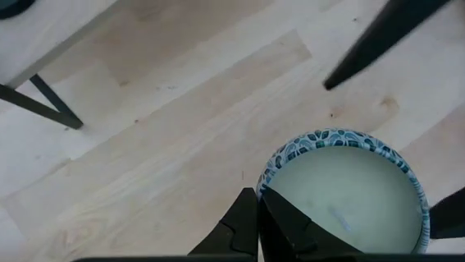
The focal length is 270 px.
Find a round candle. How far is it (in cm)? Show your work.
Location: (344, 185)
Edge pixels: (299, 156), (418, 236)
Span in pixels = √((418 - 299)² + (236 - 156)²) = 143 px
Actual span ≈ 5.9 cm
Distance from the camera = focal length × actual span / span in pixels = 270 × 5.9 / 143 = 11.1 cm
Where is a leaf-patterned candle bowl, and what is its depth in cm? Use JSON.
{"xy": [312, 140], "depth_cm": 10.9}
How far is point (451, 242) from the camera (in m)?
0.397
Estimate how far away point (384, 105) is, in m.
0.395
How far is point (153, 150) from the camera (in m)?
0.342
